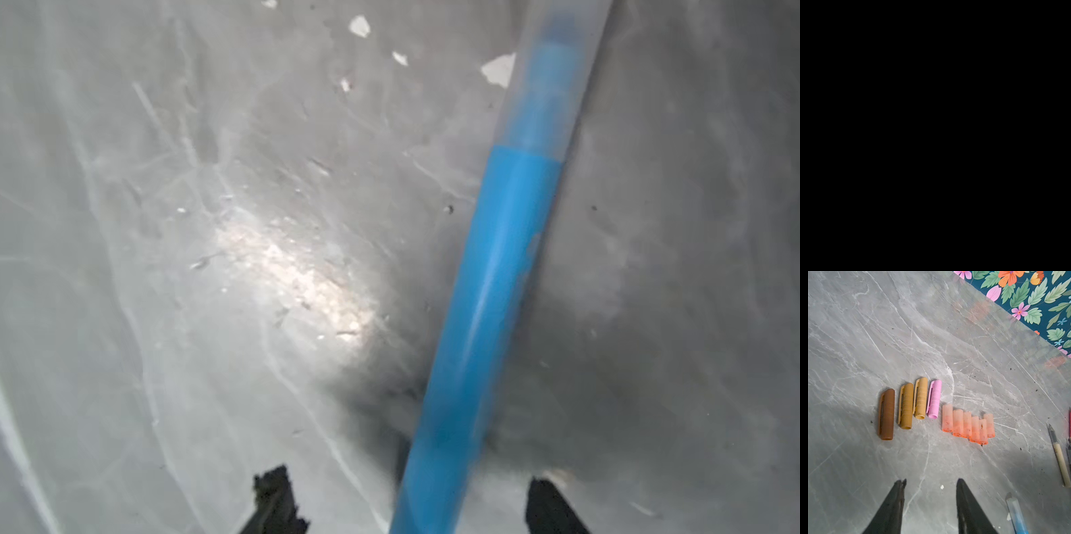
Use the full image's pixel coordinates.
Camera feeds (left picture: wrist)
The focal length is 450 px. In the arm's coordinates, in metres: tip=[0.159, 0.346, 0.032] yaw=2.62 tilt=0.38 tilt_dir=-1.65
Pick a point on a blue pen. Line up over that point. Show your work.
Blue pen: at (490, 275)
Spot straight below the gripper: (409, 482)
Offset right in the image: about 0.016 m
Offset up in the image: about 0.046 m
Image right, in the arm's axes = (cos(yaw), sin(yaw)) = (cos(2.62), sin(2.62)) = (-0.867, 0.498)
Image up, in the arm's axes = (-sin(yaw), cos(yaw)) = (-0.498, -0.867)
Move = offset right * image right + offset up * image up = 0.016 * (-0.867, 0.498) + 0.046 * (-0.498, -0.867) = (-0.037, -0.032) m
Target = tip + move = (0.159, 0.346) + (-0.037, -0.032) = (0.122, 0.314) m
Distance to move = sqrt((-0.037)^2 + (-0.032)^2) = 0.049 m
Lined up before moving (within 0.02 m)? 0.049 >= 0.02, so no
